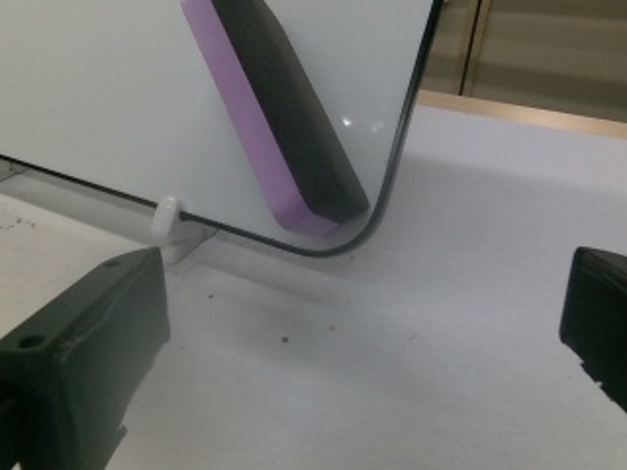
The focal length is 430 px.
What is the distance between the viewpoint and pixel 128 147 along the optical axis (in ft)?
0.756

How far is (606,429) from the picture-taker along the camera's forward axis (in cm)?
15.4

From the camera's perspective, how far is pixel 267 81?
158 mm

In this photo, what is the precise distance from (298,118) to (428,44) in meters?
0.073

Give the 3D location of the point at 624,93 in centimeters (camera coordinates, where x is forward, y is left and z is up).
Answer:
(117.7, -88.2, 40.3)

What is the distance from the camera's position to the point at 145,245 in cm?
24.0

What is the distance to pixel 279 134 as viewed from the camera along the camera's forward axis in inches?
5.95

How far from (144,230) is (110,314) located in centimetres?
19.5

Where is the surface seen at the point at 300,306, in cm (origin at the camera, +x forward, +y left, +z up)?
(20.3, 0.6, -3.4)

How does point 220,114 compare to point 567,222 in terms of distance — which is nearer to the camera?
point 220,114

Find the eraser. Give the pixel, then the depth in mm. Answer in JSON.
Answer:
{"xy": [277, 126], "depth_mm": 152}

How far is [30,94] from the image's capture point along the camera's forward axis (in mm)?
261

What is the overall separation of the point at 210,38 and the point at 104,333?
0.431ft

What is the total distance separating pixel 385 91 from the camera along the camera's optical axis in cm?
18.6

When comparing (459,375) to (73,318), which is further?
(459,375)

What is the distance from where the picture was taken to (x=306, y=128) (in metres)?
0.159

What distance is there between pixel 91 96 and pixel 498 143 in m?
0.288

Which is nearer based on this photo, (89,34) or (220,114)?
(220,114)
